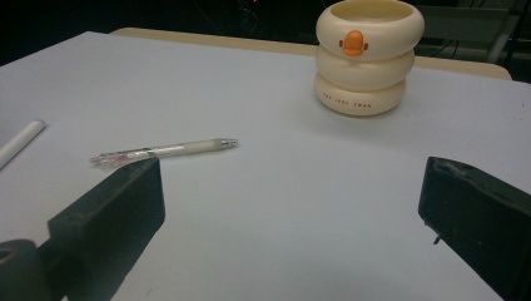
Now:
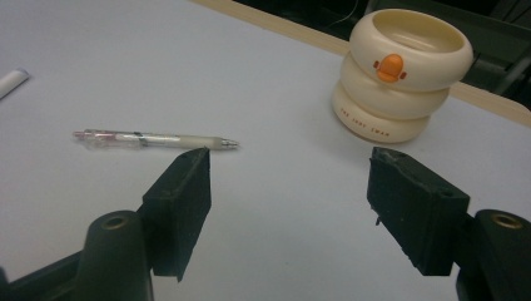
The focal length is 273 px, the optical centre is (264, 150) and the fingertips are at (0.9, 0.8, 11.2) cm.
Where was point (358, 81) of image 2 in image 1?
[332, 64]
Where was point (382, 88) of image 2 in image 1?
[353, 64]
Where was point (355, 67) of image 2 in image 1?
[325, 53]
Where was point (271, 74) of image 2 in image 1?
[257, 82]
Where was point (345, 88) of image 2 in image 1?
[322, 75]
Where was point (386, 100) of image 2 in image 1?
[360, 74]
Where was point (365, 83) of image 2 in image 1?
[337, 64]
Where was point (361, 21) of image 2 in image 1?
[321, 15]
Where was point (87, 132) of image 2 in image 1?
[101, 156]
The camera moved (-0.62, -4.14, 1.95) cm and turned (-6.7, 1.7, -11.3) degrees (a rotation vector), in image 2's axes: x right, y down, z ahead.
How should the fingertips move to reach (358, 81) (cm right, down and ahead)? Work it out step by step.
Same point in image 1: (332, 64)
Lens distortion: small
Without the rotation = (332, 64) rotated by (6.7, -1.7, 11.3) degrees = (345, 44)
Shift in y = 44 - 81 = -37 px
Pixels from centre = 44 - 150 = -106 px
Depth = (focal length * move down - pixels from centre * move ahead) / shift = (273 * (-4.14) - (-106) * 1.95) / (-37) = (-1130.22 - (-206.7)) / (-37) = -923.52 / (-37) = 25.0 cm
Right of the camera ≈ 8.7 cm
Down from the camera ≈ -6.4 cm
From the fingertips = (right, down, depth) - fingertips = (8.7, -6.4, 25.0) - (0.9, 0.8, 11.2) = (7.8, -7.2, 13.8) cm
Between the fingers? no
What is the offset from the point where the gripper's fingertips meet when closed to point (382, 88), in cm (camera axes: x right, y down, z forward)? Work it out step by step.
Same point in image 1: (353, 64)
Lens distortion: small
Without the rotation = (353, 64) rotated by (6.7, -1.7, 11.3) degrees = (366, 48)
Shift in y = 48 - 88 = -40 px
Pixels from centre = 48 - 150 = -102 px
Depth = (focal length * move down - pixels from centre * move ahead) / shift = (273 * (-4.14) - (-102) * 1.95) / (-40) = (-1130.22 - (-198.9)) / (-40) = -931.32 / (-40) = 23.3 cm
Right of the camera ≈ 10.2 cm
Down from the camera ≈ -5.4 cm
From the fingertips = (right, down, depth) - fingertips = (10.2, -5.4, 23.3) - (0.9, 0.8, 11.2) = (9.3, -6.2, 12.1) cm
Between the fingers? no
